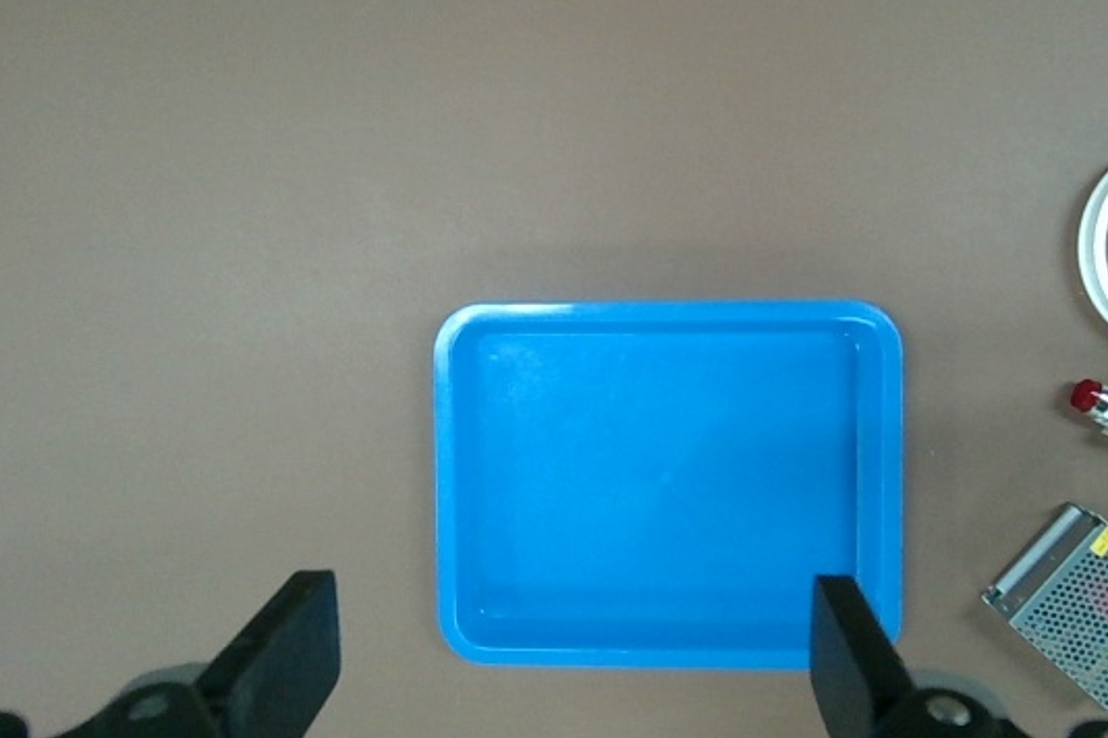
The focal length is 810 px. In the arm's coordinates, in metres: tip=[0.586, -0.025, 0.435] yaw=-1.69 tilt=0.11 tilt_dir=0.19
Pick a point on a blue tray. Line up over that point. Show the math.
Blue tray: pixel (656, 467)
Where the gripper would land: (633, 410)
Gap right in the image ≈ 0.016 m
Gap up in the image ≈ -0.043 m
Image right, in the arm's axes = (cos(yaw), sin(yaw)) = (cos(-1.69), sin(-1.69)) = (-0.119, -0.993)
Image up, in the arm's axes = (-sin(yaw), cos(yaw)) = (0.993, -0.119)
Move = gap right × image right + gap up × image up = 0.016 × (-0.119, -0.993) + (-0.043) × (0.993, -0.119) = (-0.045, -0.011) m
Goal = tip + move = (0.586, -0.025) + (-0.045, -0.011) = (0.541, -0.036) m
Distance to move = √((-0.045)² + (-0.011)²) = 0.046 m
Lined up before moving (within 0.02 m)? 0.046 ≥ 0.02, so no
